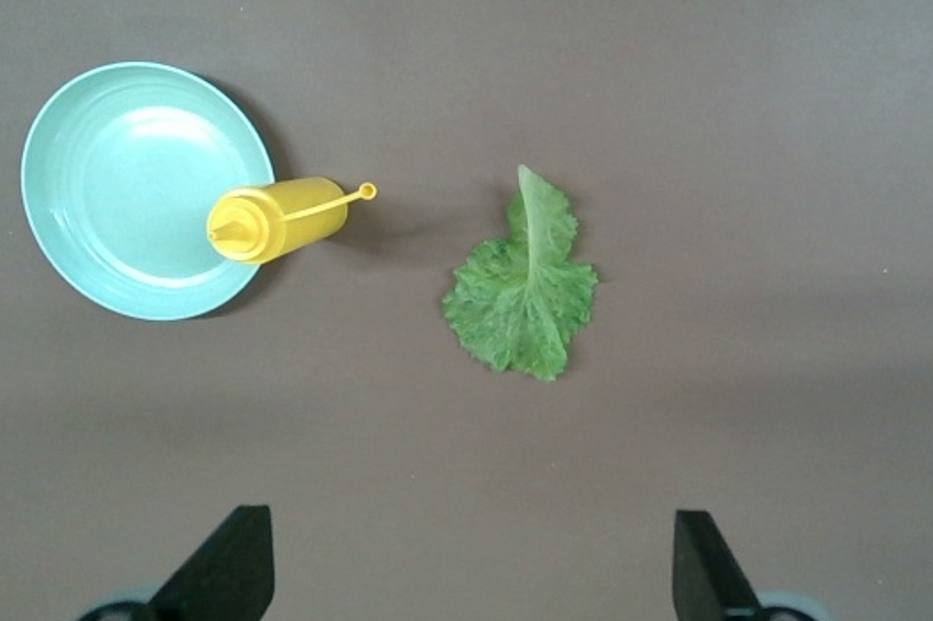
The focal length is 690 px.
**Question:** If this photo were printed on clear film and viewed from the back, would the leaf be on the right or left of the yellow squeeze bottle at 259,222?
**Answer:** left

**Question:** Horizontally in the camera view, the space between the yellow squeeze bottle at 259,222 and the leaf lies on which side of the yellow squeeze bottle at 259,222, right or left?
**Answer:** right

